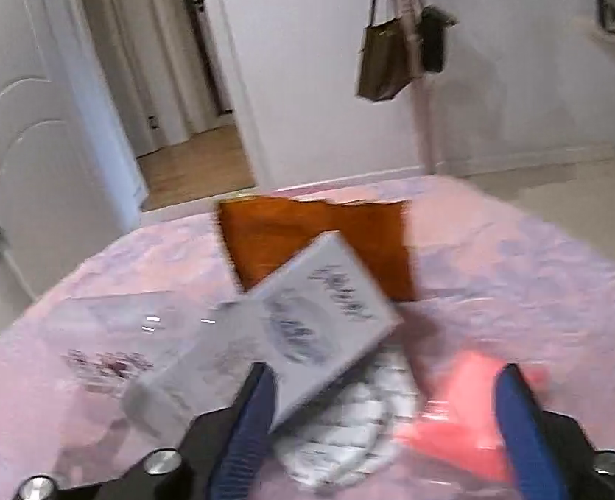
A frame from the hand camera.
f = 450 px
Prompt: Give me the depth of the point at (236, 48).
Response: About 1.576 m

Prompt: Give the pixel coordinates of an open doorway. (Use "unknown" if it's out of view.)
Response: (154, 30)

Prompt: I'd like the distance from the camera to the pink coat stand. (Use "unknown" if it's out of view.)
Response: About 1.217 m

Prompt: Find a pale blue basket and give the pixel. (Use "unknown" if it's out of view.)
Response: unknown

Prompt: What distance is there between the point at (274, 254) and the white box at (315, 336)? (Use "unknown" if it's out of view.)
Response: About 0.065 m

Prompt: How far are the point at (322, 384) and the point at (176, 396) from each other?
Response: About 0.068 m

